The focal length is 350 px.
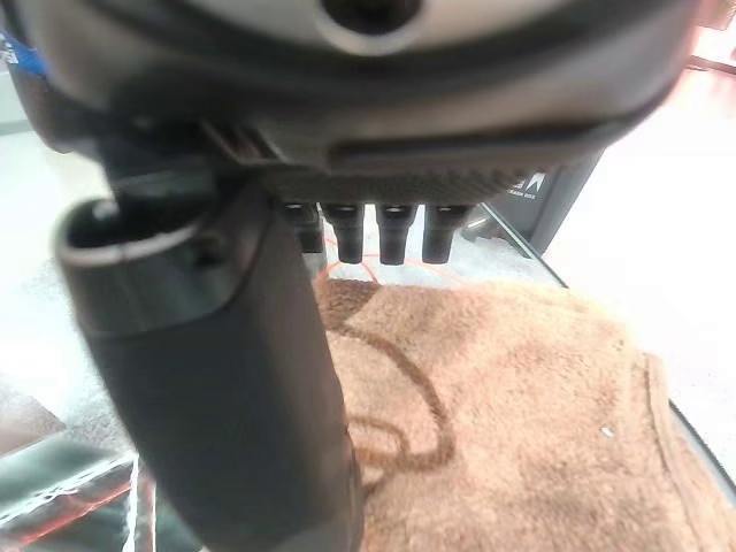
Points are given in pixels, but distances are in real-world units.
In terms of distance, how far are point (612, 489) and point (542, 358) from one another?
0.069 m

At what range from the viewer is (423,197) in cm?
7.7

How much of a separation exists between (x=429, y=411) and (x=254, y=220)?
0.502ft

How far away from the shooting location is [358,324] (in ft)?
0.720

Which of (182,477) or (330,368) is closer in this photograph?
(182,477)

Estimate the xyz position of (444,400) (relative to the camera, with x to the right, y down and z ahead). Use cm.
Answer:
(4.1, 6.0, 18.6)

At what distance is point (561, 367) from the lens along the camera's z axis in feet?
0.653

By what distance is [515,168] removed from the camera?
6.2 centimetres

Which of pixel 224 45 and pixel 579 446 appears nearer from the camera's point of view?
pixel 224 45

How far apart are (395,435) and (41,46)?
6.95 inches

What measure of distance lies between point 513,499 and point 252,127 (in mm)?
176

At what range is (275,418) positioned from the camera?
6.7 cm

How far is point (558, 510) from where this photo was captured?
5.94 inches

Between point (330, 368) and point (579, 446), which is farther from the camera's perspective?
point (579, 446)

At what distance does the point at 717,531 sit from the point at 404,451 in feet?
0.435

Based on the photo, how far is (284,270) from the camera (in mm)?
66

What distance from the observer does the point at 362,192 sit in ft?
0.241

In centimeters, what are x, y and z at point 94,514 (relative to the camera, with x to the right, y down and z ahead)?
(-11.8, 9.8, 14.9)

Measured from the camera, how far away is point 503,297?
0.763 ft

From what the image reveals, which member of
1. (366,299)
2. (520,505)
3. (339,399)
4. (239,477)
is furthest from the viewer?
(366,299)

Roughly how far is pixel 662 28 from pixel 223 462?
9.6cm

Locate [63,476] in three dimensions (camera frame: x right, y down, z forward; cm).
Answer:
(-13.7, 8.5, 15.6)

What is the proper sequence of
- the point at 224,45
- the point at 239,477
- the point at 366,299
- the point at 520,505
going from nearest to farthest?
1. the point at 224,45
2. the point at 239,477
3. the point at 520,505
4. the point at 366,299
